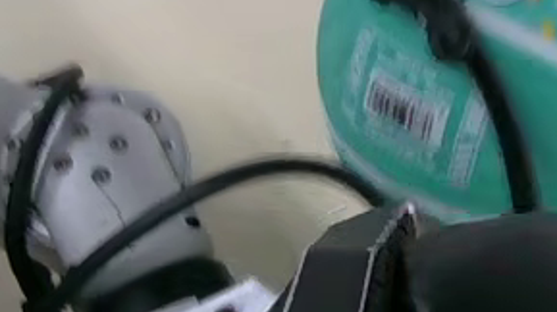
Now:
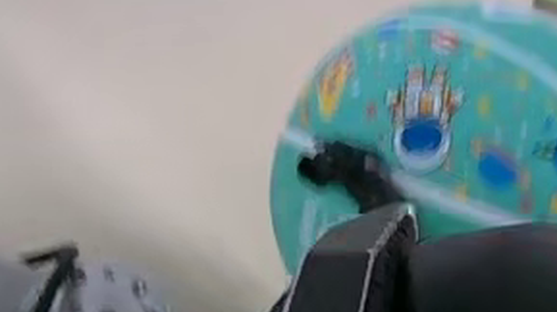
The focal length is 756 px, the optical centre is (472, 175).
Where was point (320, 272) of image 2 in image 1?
on the gripper
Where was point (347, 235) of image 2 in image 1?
on the gripper
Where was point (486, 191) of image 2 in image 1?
out of view
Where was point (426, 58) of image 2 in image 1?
out of view
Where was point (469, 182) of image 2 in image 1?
out of view
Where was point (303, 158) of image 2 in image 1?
out of view
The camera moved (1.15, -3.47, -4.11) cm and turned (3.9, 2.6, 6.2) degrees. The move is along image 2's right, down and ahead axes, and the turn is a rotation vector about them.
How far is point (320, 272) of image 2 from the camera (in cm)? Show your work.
Match in image 1: it moves with the camera, so can't triangulate
Estimated depth ~ 7.2 cm
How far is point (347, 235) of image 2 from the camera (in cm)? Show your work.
Match in image 1: it moves with the camera, so can't triangulate
Estimated depth ~ 8.0 cm
